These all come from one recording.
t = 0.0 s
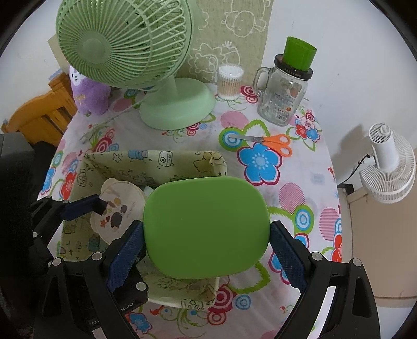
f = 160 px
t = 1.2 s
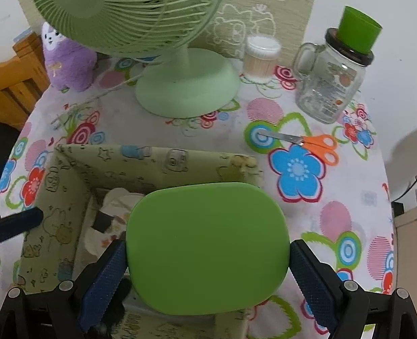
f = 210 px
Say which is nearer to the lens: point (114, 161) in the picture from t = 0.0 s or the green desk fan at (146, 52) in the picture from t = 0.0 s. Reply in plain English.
I'd say the green desk fan at (146, 52) in the picture from t = 0.0 s.
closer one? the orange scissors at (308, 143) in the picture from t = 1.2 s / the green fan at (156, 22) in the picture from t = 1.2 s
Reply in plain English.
Closer: the green fan
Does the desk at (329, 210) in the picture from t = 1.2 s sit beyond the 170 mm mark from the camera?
Yep
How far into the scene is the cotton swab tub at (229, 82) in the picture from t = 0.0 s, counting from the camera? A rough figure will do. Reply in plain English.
Estimated at 290 mm.
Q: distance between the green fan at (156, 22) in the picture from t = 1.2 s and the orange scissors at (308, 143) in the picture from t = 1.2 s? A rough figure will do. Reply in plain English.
It's about 247 mm.
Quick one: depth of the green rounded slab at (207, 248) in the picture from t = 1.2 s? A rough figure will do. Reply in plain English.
Looks like 101 mm.
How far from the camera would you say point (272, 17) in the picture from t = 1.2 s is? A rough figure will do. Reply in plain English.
About 276 mm.
